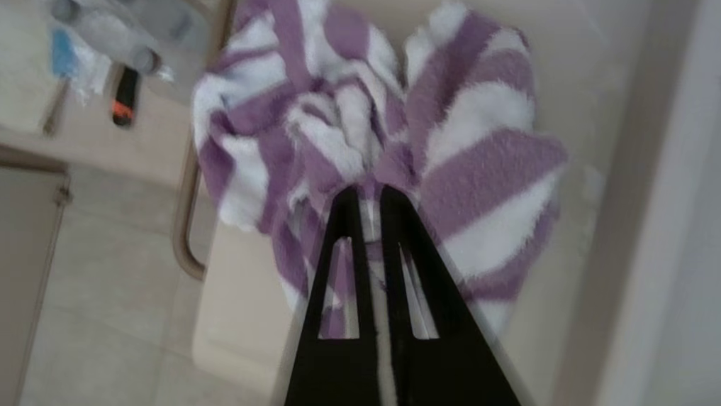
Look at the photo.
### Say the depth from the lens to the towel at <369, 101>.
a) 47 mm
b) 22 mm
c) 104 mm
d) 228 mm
d

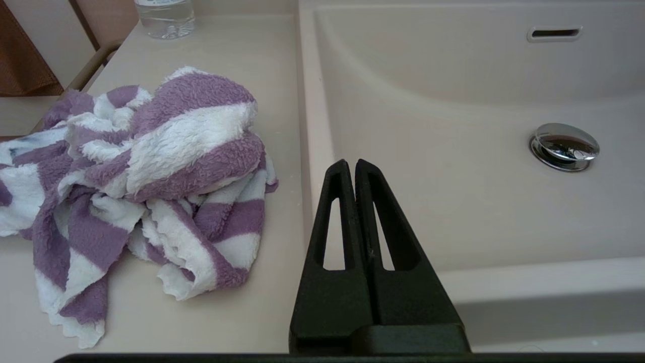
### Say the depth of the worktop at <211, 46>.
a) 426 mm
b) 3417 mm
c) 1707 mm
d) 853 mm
a

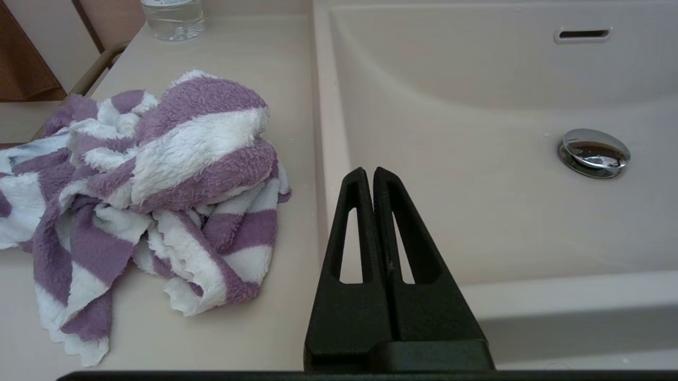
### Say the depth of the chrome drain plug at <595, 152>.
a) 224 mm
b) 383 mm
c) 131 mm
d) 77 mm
b

